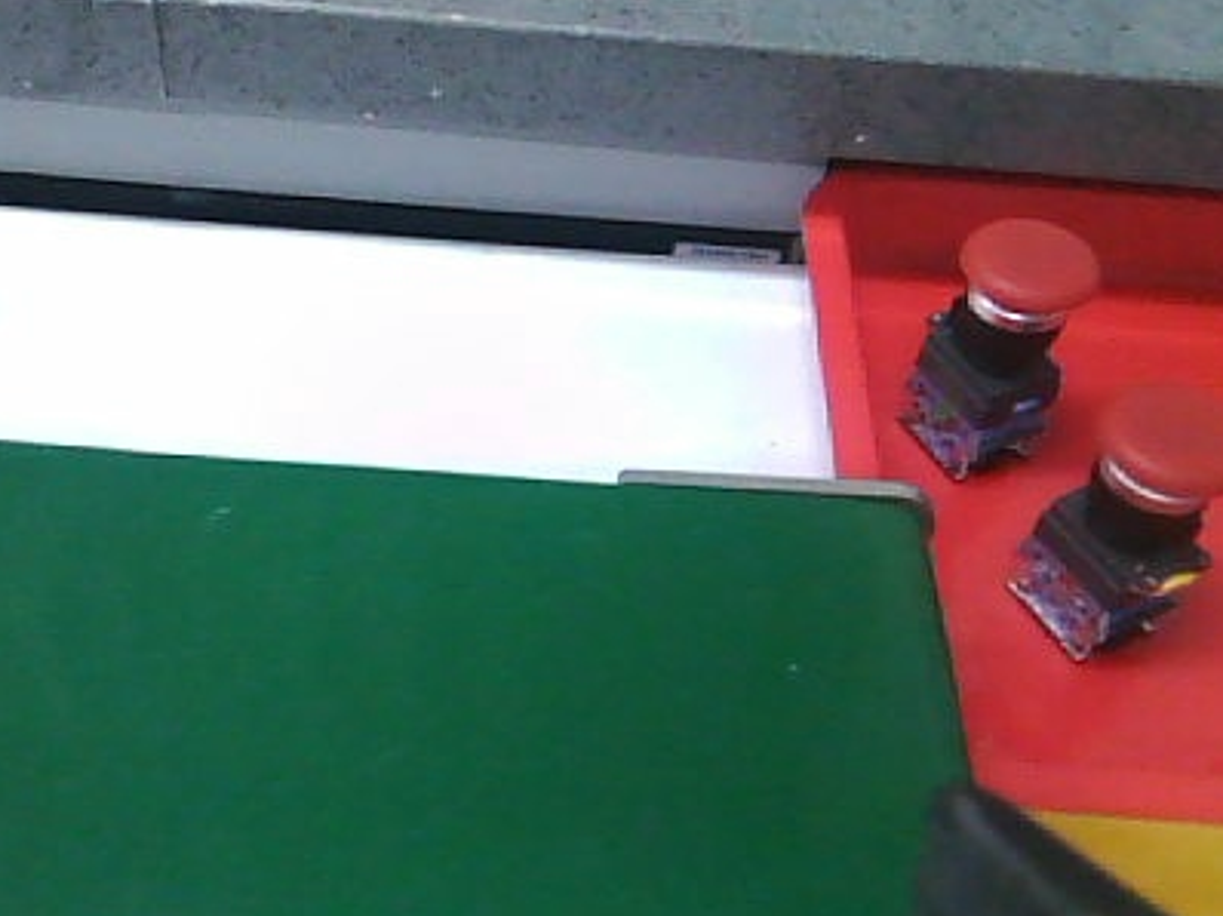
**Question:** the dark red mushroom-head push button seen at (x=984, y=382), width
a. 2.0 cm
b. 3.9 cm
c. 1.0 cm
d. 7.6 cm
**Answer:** b. 3.9 cm

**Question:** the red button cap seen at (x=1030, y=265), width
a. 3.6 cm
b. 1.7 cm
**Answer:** a. 3.6 cm

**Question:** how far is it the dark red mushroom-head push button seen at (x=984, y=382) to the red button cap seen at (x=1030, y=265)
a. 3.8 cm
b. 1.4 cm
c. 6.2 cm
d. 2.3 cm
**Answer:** a. 3.8 cm

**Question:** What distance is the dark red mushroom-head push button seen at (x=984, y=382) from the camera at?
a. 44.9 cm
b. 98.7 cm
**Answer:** a. 44.9 cm

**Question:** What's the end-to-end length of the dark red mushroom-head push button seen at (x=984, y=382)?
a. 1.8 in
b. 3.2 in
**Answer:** b. 3.2 in

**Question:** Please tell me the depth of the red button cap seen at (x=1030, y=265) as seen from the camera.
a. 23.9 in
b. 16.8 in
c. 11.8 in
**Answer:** b. 16.8 in

